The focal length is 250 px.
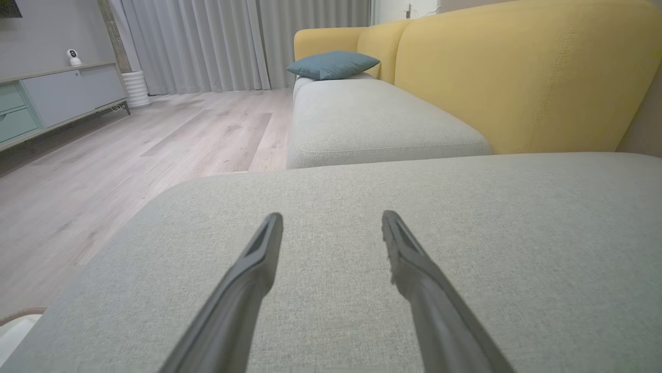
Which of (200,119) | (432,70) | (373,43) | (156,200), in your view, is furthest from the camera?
(200,119)

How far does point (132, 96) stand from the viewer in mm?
2648

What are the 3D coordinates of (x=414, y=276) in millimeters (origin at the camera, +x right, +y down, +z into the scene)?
(25, 24, 77)

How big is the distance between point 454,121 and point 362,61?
1.115 meters

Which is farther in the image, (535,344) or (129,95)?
(129,95)

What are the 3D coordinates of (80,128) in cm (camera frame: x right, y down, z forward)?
(-219.2, -60.3, 211.7)

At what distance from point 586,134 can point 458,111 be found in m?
0.369

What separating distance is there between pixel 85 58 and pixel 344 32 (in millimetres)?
2540

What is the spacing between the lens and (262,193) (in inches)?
15.50

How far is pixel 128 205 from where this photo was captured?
41.95 inches

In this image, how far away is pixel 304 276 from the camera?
0.819ft

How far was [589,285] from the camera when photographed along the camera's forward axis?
0.735ft

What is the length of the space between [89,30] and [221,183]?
3.343 meters

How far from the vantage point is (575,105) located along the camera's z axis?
561 millimetres

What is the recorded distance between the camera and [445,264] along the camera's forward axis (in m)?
0.251

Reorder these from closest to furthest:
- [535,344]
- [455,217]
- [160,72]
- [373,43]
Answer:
[535,344] < [455,217] < [373,43] < [160,72]

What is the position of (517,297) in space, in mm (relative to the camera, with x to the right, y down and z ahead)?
(167, 89, 220)

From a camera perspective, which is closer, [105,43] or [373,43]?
[373,43]

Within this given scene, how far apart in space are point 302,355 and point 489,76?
864 millimetres

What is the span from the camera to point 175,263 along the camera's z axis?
10.86 inches

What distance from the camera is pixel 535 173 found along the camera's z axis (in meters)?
0.406

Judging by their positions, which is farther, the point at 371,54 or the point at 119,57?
the point at 119,57

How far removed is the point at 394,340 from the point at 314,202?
0.679 ft
